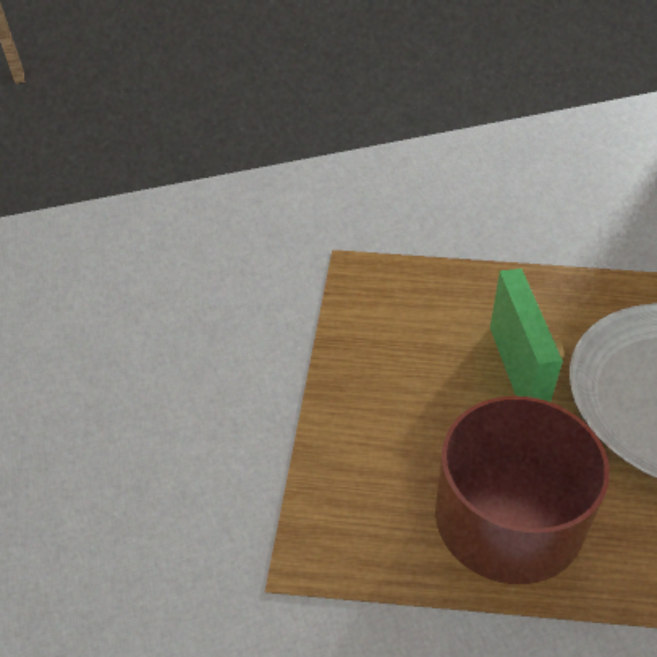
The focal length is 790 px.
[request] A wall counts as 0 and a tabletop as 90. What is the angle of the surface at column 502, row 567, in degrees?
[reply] About 1 deg
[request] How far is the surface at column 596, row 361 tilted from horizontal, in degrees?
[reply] About 30 deg
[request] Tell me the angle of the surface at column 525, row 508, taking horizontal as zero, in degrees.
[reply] About 0 deg
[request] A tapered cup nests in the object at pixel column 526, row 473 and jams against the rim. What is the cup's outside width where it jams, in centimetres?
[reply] About 11.3 centimetres
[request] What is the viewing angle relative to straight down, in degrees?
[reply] About 45 deg
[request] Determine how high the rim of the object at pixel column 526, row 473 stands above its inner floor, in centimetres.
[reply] About 7.4 centimetres
